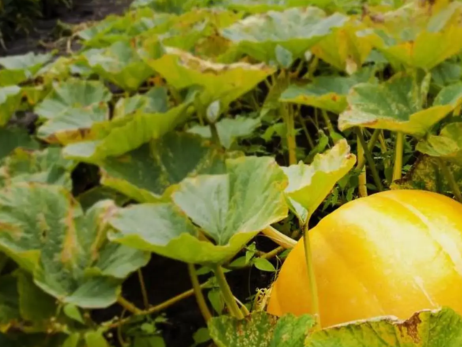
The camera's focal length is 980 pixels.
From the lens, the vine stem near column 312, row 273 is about 1.67 m away.
